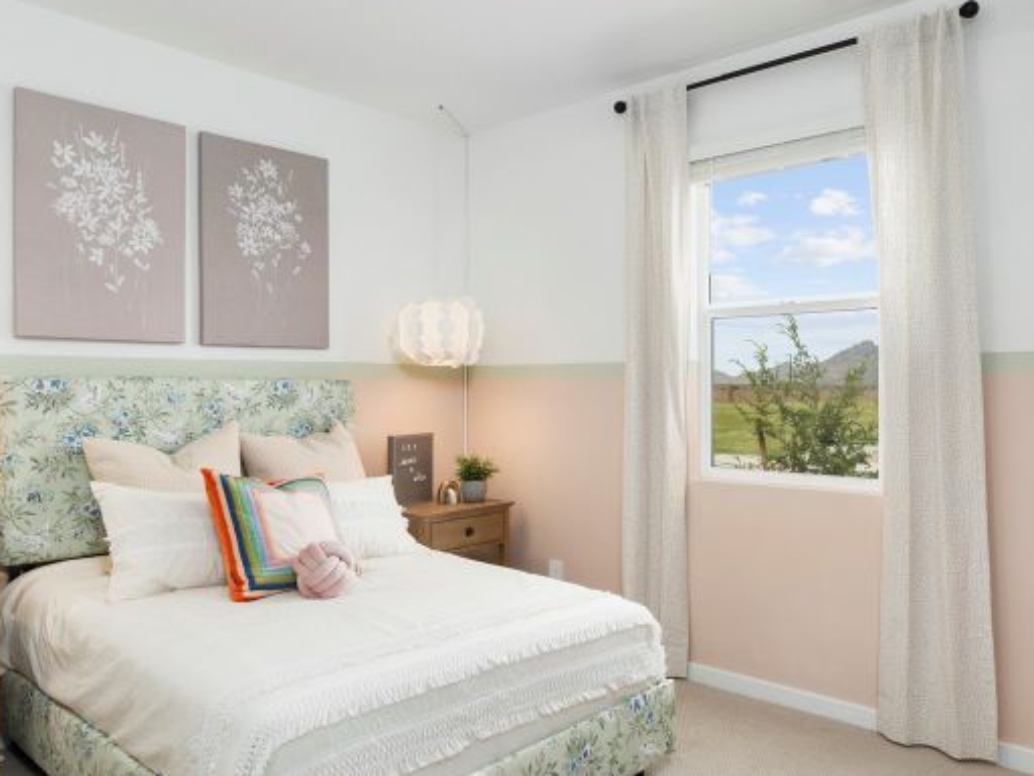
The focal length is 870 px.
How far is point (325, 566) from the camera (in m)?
2.652
